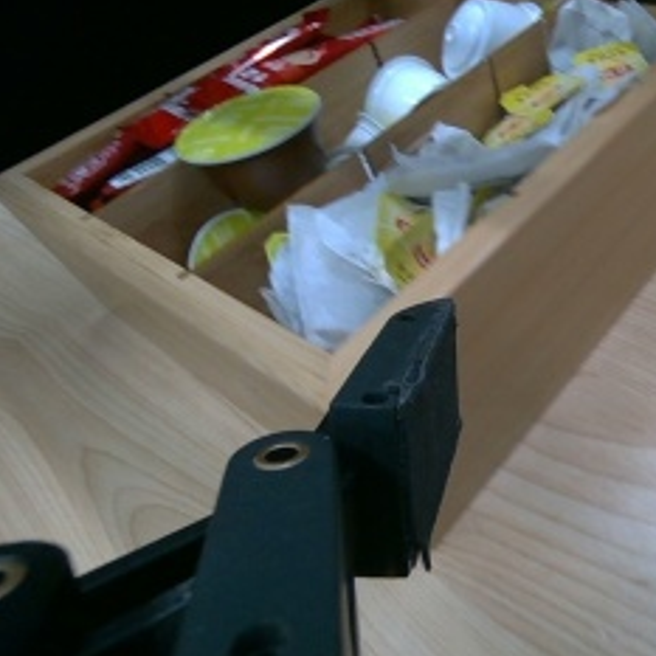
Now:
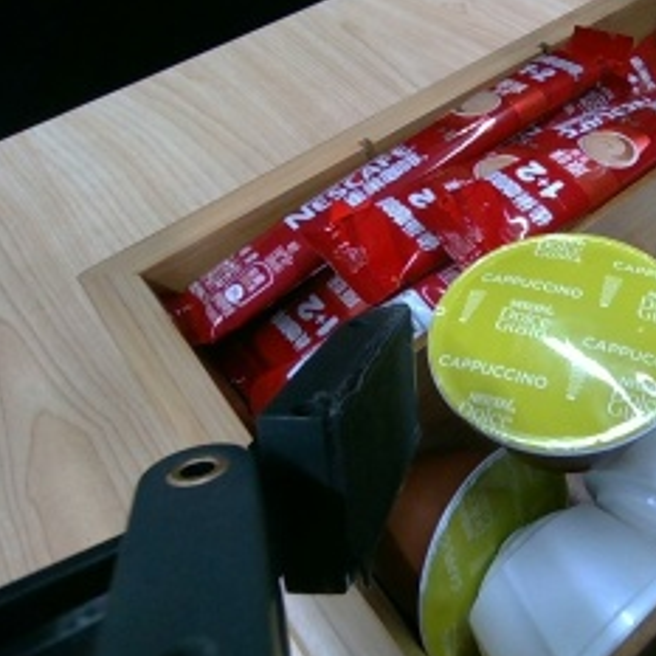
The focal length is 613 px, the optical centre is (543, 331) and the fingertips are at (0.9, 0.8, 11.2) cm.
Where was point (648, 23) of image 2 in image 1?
[361, 11]
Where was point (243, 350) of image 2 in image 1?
[94, 197]
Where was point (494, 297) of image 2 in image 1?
[212, 118]
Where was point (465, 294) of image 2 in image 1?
[197, 121]
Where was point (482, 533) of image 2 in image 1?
[228, 240]
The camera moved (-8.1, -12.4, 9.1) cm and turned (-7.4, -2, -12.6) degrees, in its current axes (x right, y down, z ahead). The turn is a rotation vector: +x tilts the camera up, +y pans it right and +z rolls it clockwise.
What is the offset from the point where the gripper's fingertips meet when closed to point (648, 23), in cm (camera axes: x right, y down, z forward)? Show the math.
In image 1: (361, 11)
Lens distortion: small
With the camera's turn undone = (361, 11) rotated by (7.4, 2, 12.6) degrees = (458, -127)
Shift in x = 458 - 648 = -190 px
Pixels from centre = 458 - 543 = -85 px
Depth = (focal length * move right - pixels from centre * move ahead) / shift = (613 * (-8.1) - (-85) * 9.1) / (-190) = (-4965.3 - (-773.5)) / (-190) = -4191.8 / (-190) = 22.1 cm
Right of the camera = (x - centre x) * depth / focal length = (648 - 543) * 22.1 / 613 = 3.8 cm
Down from the camera = (y - centre y) * depth / focal length = (23 - 331) * 22.1 / 613 = -11.1 cm
Offset = (right, down, depth) - fingertips = (3.8, -11.1, 22.1) - (0.9, 0.8, 11.2) = (2.9, -11.9, 10.9) cm
Is that point where the fingertips would close? no
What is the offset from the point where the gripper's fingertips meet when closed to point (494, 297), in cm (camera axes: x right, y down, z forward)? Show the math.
In image 1: (212, 118)
Lens distortion: small
With the camera's turn undone = (212, 118) rotated by (7.4, 2, 12.6) degrees = (285, -40)
Shift in y = -40 - 297 = -337 px
Pixels from centre = -40 - 331 = -371 px
Depth = (focal length * move down - pixels from centre * move ahead) / shift = (613 * (-12.4) - (-371) * 9.1) / (-337) = (-7601.2 - (-3376.1)) / (-337) = -4225.1 / (-337) = 12.5 cm
Right of the camera = (x - centre x) * depth / focal length = (494 - 543) * 12.5 / 613 = -1.0 cm
Down from the camera = (y - centre y) * depth / focal length = (297 - 331) * 12.5 / 613 = -0.7 cm
Offset = (right, down, depth) - fingertips = (-1.0, -0.7, 12.5) - (0.9, 0.8, 11.2) = (-1.9, -1.5, 1.3) cm
Is that point where the fingertips would close? no
